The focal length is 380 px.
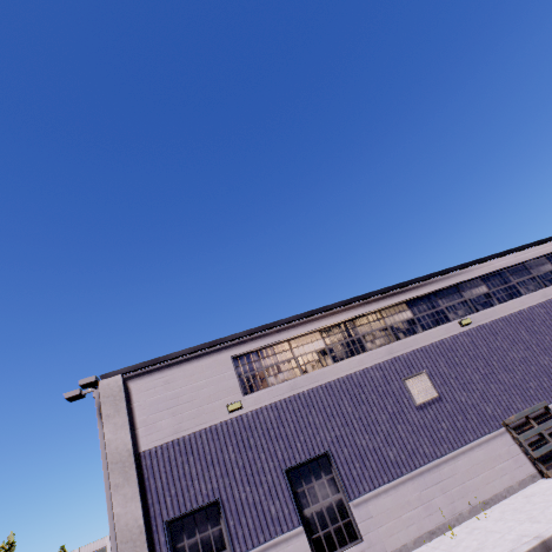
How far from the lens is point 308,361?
13559mm

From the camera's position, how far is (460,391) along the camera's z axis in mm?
13061

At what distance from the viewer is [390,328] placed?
14443 millimetres

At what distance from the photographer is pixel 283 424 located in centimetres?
1222

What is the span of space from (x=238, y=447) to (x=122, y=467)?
3.29m

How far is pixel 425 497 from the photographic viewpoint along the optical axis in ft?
36.8

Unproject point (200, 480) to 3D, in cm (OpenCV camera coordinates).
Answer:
(-215, 603, 1128)

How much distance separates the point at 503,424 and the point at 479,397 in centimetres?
107

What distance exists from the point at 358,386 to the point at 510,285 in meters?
8.68

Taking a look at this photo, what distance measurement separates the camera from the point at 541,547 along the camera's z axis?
6.81 m

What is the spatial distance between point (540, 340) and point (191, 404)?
531 inches

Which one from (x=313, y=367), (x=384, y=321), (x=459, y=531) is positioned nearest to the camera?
(x=459, y=531)

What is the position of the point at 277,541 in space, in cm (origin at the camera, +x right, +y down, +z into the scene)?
(8, 739, 1052)

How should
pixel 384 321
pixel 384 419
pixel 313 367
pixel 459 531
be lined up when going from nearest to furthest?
pixel 459 531 → pixel 384 419 → pixel 313 367 → pixel 384 321

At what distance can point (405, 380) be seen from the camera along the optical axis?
13159 mm

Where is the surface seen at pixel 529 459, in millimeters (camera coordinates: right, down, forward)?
(8367, 6089, 11909)

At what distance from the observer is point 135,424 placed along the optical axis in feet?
39.6

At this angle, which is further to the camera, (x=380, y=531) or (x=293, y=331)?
(x=293, y=331)

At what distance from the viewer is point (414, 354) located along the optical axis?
13.7m

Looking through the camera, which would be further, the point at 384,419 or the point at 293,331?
the point at 293,331

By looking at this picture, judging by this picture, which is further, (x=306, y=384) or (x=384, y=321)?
(x=384, y=321)

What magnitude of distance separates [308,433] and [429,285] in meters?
7.89

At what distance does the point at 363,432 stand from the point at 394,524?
2585mm
